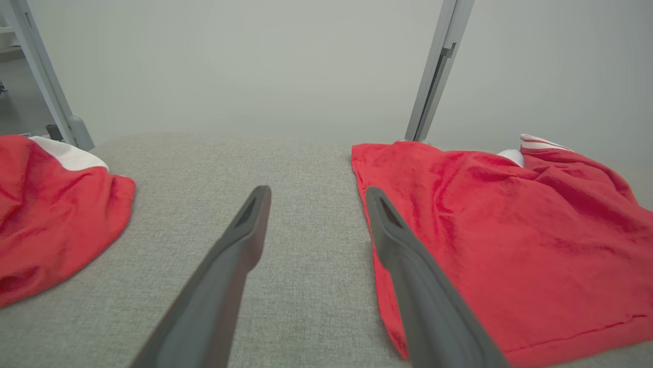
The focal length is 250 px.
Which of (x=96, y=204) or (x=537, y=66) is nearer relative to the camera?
(x=96, y=204)

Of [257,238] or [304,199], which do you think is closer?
[257,238]

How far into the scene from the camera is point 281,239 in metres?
0.226

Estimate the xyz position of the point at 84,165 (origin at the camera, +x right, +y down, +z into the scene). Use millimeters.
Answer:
(-279, -13, 278)

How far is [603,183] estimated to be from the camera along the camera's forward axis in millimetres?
259

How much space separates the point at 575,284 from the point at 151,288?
33.2 centimetres

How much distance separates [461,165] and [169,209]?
323mm

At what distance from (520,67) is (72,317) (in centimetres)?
89.7

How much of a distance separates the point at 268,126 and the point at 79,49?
51.3cm

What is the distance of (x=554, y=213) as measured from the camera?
0.763 feet

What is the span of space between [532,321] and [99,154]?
530 mm

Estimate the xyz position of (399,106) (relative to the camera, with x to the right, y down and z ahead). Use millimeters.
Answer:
(204, -196, 687)

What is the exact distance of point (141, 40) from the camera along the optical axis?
23.32 inches

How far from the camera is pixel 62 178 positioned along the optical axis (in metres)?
0.248

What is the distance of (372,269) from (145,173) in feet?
0.958

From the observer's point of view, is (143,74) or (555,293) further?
(143,74)

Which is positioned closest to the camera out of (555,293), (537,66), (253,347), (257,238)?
(257,238)

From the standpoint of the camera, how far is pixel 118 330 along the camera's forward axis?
6.21 inches

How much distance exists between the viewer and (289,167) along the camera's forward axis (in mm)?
328

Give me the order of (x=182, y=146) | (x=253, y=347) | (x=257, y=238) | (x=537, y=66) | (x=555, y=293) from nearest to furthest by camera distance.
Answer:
(x=257, y=238)
(x=253, y=347)
(x=555, y=293)
(x=182, y=146)
(x=537, y=66)

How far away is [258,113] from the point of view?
70.2cm

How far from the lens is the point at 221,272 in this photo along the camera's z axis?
0.067 meters

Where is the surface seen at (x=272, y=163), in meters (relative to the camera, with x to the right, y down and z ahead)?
(-0.072, -0.018, 0.336)
